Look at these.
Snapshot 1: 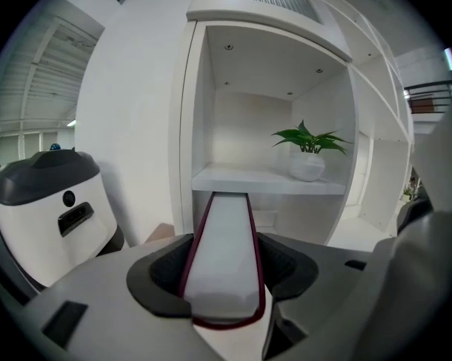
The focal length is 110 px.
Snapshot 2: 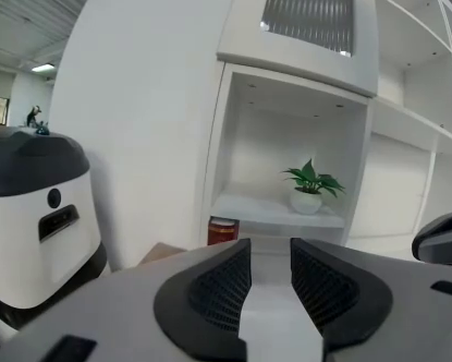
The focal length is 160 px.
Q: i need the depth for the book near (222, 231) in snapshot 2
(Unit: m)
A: 0.281 m
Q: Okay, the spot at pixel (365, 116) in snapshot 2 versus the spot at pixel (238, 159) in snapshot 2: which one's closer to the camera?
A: the spot at pixel (365, 116) in snapshot 2
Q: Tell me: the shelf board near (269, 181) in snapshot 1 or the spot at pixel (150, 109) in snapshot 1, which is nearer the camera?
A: the shelf board near (269, 181) in snapshot 1
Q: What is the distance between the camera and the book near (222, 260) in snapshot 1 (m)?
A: 0.062 m
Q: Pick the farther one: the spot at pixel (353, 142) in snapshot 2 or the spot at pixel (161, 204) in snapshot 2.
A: the spot at pixel (161, 204) in snapshot 2
